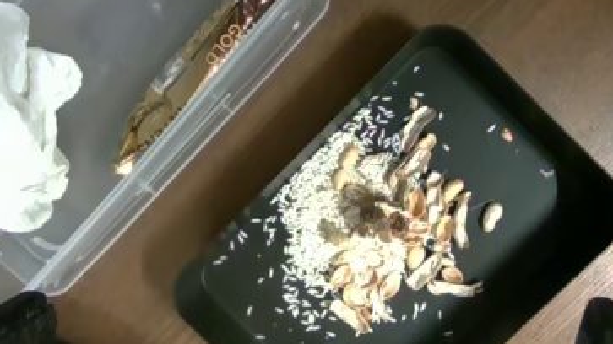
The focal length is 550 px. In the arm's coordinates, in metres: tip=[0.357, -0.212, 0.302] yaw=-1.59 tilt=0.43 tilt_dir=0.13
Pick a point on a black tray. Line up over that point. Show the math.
Black tray: pixel (554, 182)
Spot straight below the gripper: (342, 168)
Offset right in the image ≈ 0.152 m
Offset up in the image ≈ -0.009 m
Image right, in the arm's axes = (cos(yaw), sin(yaw)) = (cos(-1.59), sin(-1.59)) = (-0.019, -1.000)
Image up, in the arm's axes = (-sin(yaw), cos(yaw)) = (1.000, -0.019)
Move = offset right × image right + offset up × image up = 0.152 × (-0.019, -1.000) + (-0.009) × (1.000, -0.019) = (-0.012, -0.152) m
New position = tip + move = (0.357, -0.212) + (-0.012, -0.152) = (0.345, -0.364) m
Length of the move = √((-0.012)² + (-0.152)²) = 0.152 m
Lined up before moving (within 0.02 m)? 0.152 ≥ 0.02, so no
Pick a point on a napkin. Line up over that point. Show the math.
Napkin: pixel (5, 115)
Spot straight below the gripper: (342, 168)
Offset right in the image ≈ -0.213 m
Offset up in the image ≈ 0.037 m
Image right, in the arm's axes = (cos(yaw), sin(yaw)) = (cos(-1.59), sin(-1.59)) = (-0.019, -1.000)
Image up, in the arm's axes = (-sin(yaw), cos(yaw)) = (1.000, -0.019)
Move = offset right × image right + offset up × image up = -0.213 × (-0.019, -1.000) + 0.037 × (1.000, -0.019) = (0.041, 0.212) m
New position = tip + move = (0.357, -0.212) + (0.041, 0.212) = (0.398, 0.000) m
Length of the move = √(0.041² + 0.212²) = 0.216 m
Lined up before moving (within 0.02 m)? 0.216 ≥ 0.02, so no
